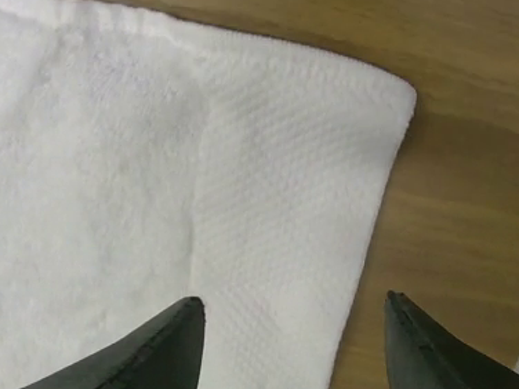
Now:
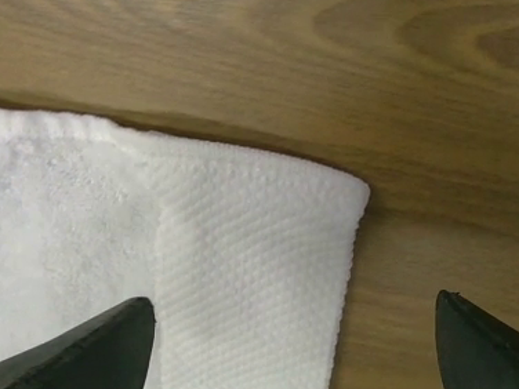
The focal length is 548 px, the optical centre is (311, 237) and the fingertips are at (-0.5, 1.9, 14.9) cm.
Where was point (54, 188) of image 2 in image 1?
[99, 83]
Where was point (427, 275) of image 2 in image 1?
[458, 178]
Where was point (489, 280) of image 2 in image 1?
[512, 183]
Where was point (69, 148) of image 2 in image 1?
[118, 41]
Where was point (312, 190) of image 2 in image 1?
[366, 91]
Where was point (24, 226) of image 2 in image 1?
[57, 125]
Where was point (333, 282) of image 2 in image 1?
[373, 183]
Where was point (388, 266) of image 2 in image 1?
[425, 169]
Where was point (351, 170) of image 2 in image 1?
[401, 74]
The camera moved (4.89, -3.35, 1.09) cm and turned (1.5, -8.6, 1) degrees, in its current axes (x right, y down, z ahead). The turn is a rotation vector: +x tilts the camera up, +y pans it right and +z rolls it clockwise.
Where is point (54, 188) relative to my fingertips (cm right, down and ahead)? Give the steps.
Match in image 1: (99, 83)
Lens distortion: small
Corrected for the turn = (99, 83) rotated by (-1.5, 8.6, -1) degrees = (188, 108)
Shift in x = 188 − 54 = 134 px
Pixels from centre = 188 − 311 = -123 px
Depth = (focal length × move right − pixels from centre × move ahead) / shift = (548 × 4.89 − (-123) × 1.09) / 134 = (2679.72 − (-134.07)) / 134 = 2813.79 / 134 = 21.0 cm
Right of the camera ≈ -10.0 cm
Down from the camera ≈ -1.9 cm
From the fingertips = (right, down, depth) − fingertips = (-10.0, -1.9, 21.0) − (-0.5, 1.9, 14.9) = (-9.5, -3.8, 6.1) cm
Between the fingers? no
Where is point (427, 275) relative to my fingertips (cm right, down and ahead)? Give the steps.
Match in image 1: (458, 178)
Lens distortion: small
Corrected for the turn = (458, 178) rotated by (-1.5, 8.6, -1) degrees = (549, 186)
Shift in x = 549 − 427 = 122 px
Pixels from centre = 549 − 311 = 238 px
Depth = (focal length × move right − pixels from centre × move ahead) / shift = (548 × 4.89 − 238 × 1.09) / 122 = (2679.72 − 259.42) / 122 = 2420.3 / 122 = 19.8 cm
Right of the camera = (x − centre x) × depth / focal length = (427 − 311) × 19.8 / 548 = 4.2 cm
Down from the camera = (y − centre y) × depth / focal length = (275 − 237) × 19.8 / 548 = 1.4 cm
From the fingertips = (right, down, depth) − fingertips = (4.2, 1.4, 19.8) − (-0.5, 1.9, 14.9) = (4.7, -0.5, 4.9) cm
Between the fingers? no
